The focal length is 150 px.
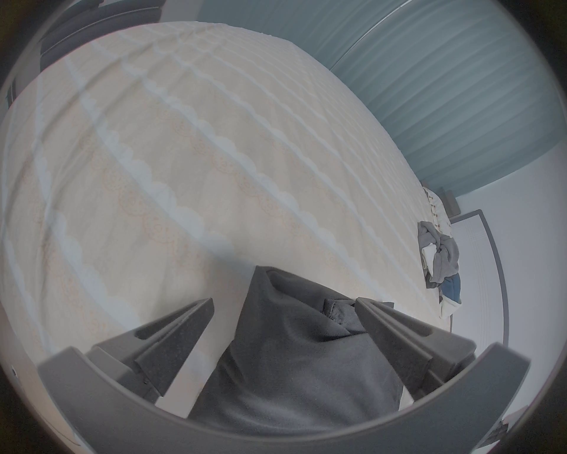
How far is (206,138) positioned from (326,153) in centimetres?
17.4

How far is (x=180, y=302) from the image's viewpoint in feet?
0.267

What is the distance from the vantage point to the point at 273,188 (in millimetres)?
148

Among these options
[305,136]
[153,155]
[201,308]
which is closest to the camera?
[201,308]

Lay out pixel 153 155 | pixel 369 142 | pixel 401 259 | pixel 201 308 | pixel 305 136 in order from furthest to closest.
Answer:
pixel 369 142, pixel 401 259, pixel 305 136, pixel 153 155, pixel 201 308

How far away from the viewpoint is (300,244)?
0.144 metres

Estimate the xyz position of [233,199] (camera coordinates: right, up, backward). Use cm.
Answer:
(-4.1, 2.4, -12.3)

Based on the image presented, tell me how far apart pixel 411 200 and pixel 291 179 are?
1.988 feet

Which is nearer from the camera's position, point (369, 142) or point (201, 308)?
point (201, 308)

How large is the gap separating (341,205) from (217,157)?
0.160 metres

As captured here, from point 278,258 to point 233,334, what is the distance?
6.8cm

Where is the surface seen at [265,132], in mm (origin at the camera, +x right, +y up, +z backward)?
(-21, 115, -166)

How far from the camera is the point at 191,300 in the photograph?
3.38 inches

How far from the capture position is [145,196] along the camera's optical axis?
8.6 cm

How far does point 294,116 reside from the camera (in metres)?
0.213

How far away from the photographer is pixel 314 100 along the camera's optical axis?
281mm

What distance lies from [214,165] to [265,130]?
0.293ft

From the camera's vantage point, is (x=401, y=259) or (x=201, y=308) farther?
(x=401, y=259)

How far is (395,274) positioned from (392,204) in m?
0.178

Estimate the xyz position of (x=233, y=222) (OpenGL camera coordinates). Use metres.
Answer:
(-0.038, 0.004, -0.118)

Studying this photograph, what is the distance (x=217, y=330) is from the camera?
0.087 meters

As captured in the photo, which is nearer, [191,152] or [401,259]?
[191,152]

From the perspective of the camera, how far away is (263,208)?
135mm
